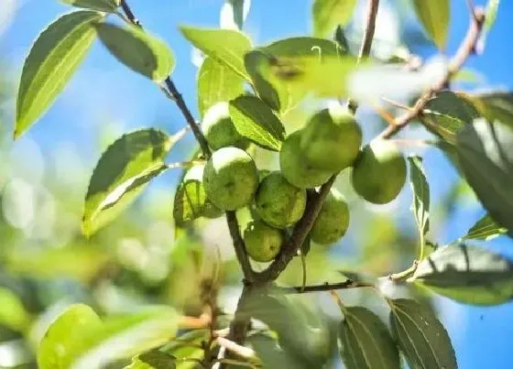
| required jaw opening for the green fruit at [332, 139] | 0.019 m. |
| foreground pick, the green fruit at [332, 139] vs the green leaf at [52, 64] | The green fruit. |
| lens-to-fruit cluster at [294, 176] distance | 0.458 m. |
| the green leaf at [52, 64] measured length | 0.053 m. |
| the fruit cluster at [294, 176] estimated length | 0.076 m. |
